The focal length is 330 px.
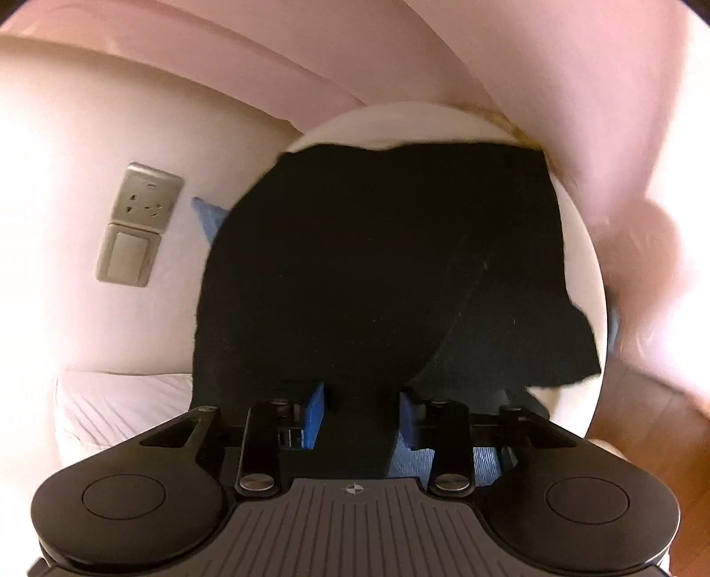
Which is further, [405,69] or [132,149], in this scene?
[132,149]

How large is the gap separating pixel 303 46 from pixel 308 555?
325 millimetres

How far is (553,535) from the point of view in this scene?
0.123ft

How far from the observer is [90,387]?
1.285 feet

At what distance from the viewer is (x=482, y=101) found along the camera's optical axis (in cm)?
23.4

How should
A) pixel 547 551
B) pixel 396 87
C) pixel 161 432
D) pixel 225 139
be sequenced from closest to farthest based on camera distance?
pixel 547 551
pixel 161 432
pixel 396 87
pixel 225 139

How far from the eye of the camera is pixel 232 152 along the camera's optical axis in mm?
440

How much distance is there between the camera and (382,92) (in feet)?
0.953

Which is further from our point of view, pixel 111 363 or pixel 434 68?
pixel 111 363

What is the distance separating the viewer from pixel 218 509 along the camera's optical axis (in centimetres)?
4.7

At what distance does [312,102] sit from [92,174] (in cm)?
30.5

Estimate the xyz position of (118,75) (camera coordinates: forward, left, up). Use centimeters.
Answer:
(26.0, 30.1, 29.5)

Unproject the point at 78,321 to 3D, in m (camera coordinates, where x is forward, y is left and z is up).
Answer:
(0.366, 0.411, -0.022)

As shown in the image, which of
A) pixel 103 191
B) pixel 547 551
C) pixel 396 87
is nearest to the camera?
pixel 547 551

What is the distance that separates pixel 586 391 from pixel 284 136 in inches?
20.65

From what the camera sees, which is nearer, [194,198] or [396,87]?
[396,87]

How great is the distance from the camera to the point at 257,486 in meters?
0.056

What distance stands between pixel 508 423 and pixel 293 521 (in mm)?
63

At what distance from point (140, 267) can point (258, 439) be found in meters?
0.456

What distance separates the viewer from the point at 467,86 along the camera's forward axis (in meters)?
0.221

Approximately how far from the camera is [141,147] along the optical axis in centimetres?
34.0

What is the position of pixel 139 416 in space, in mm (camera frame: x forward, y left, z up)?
(422, 339, -174)

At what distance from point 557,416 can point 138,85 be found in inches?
22.07
